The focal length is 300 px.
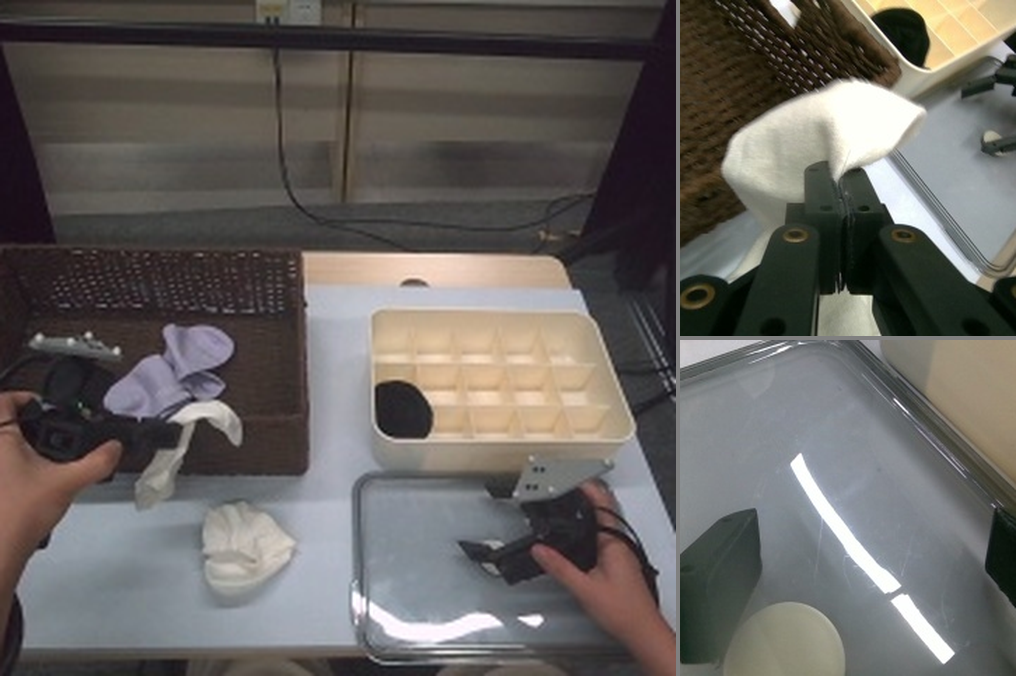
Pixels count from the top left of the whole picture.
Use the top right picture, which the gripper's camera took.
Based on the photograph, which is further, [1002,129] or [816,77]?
[1002,129]

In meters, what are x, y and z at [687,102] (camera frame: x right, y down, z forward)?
(-0.142, -0.058, 0.251)

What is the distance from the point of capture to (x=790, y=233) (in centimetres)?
7.1

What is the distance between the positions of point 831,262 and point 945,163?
304 mm

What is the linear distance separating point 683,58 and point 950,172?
304mm

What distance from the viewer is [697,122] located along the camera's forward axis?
0.811 feet

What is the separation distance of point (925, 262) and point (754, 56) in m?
0.295

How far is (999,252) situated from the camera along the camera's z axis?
0.339m

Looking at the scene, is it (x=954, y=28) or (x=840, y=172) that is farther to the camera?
(x=954, y=28)

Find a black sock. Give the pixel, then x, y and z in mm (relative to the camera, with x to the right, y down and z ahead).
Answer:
(901, 31), at (51, -132, 303)

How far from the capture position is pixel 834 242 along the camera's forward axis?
3.12 inches

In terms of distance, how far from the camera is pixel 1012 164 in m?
0.411

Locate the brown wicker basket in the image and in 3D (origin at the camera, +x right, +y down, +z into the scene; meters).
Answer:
[716, 175], at (-0.054, 0.003, 0.118)

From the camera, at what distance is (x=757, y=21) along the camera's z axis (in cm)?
27.3

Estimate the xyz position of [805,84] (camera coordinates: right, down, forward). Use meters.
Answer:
(-0.039, -0.076, 0.272)

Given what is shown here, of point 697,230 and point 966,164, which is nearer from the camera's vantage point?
point 697,230

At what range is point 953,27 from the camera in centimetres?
41.5

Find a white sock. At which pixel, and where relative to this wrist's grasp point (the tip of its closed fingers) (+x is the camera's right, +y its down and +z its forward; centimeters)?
(822,133), offset (-0.3, -1.9, 0.0)

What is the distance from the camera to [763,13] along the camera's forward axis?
26.0 centimetres

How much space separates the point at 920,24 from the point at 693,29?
0.228 metres
